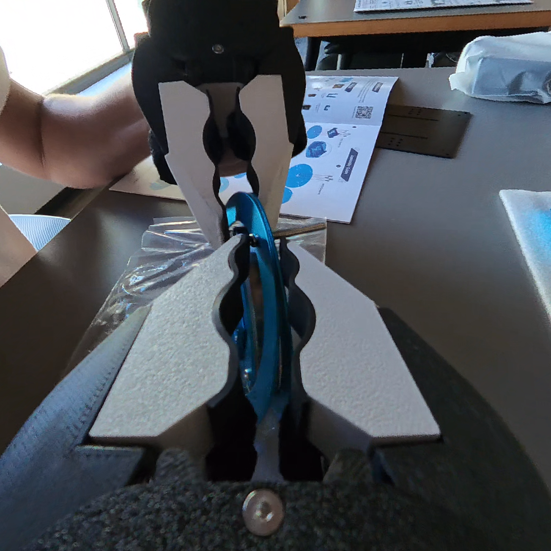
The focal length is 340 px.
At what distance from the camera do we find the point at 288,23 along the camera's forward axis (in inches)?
36.95

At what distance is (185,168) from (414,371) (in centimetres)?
14.4

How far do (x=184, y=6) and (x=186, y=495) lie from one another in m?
0.227

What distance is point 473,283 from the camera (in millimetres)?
260

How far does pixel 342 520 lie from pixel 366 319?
51mm

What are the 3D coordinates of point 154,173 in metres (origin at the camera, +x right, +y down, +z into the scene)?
(-0.151, -0.129, 0.425)

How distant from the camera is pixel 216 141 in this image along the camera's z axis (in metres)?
0.213

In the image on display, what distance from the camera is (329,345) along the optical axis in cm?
8.3

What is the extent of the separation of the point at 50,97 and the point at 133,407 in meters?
0.434

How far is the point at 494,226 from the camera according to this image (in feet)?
0.992

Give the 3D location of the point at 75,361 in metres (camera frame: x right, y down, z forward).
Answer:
(-0.143, 0.061, 0.241)

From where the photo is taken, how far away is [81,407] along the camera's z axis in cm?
6.8

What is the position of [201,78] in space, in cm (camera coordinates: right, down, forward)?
(-4.1, -11.0, 19.0)

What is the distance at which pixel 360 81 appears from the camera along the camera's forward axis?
547 mm

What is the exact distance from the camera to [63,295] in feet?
0.949

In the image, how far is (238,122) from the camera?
190 mm
